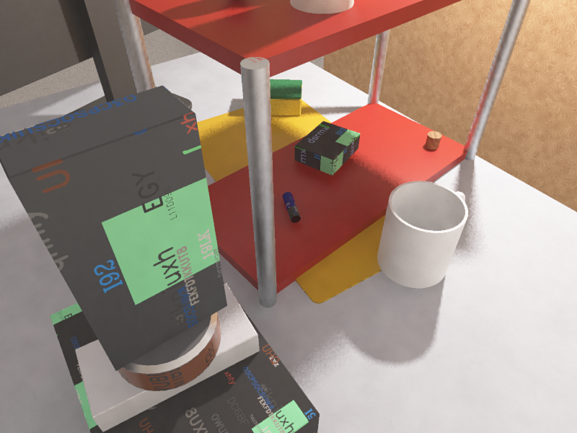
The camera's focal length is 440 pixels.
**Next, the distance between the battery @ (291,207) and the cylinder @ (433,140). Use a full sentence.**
A string stretched from the battery @ (291,207) to the cylinder @ (433,140) would measure 0.278 metres.

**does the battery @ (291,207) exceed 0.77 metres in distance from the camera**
no

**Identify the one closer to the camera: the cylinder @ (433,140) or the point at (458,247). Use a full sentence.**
Between the cylinder @ (433,140) and the point at (458,247), the one that comes first in depth is the point at (458,247).

